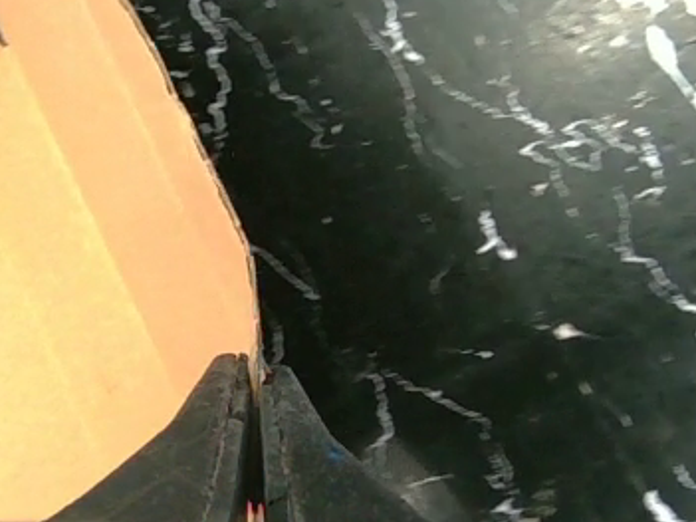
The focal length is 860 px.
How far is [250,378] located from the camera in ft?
0.448

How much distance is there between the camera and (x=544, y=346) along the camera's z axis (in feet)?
0.860

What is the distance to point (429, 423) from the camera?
27.9cm

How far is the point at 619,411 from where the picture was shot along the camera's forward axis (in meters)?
0.257

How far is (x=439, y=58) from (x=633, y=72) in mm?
55

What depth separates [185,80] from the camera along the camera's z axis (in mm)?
293

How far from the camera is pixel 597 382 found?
258mm

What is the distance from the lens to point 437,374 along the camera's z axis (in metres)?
0.276

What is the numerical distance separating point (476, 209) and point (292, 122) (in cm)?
6.7

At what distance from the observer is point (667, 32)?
0.237 metres

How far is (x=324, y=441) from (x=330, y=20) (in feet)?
0.633

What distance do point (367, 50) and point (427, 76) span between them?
2.1 centimetres

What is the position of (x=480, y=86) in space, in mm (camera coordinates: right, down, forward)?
(38, -51, 258)

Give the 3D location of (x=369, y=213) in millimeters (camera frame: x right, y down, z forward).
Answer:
(6, -15, 277)

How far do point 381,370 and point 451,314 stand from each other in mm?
30

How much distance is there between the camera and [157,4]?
29.4cm

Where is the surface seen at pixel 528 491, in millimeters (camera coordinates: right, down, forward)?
(55, 71, 270)
